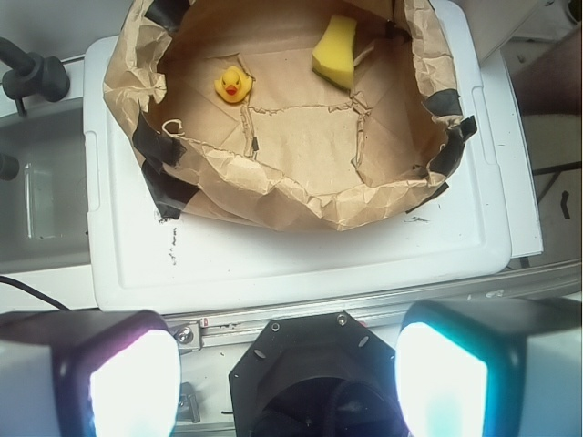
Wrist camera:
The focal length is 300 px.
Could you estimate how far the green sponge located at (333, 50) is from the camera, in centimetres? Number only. 29.2
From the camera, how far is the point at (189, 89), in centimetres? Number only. 31.2
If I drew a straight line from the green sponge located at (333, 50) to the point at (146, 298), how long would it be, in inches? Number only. 12.3
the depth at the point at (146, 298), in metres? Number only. 0.301
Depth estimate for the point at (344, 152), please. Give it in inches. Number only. 11.9
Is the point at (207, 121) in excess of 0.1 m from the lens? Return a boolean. True
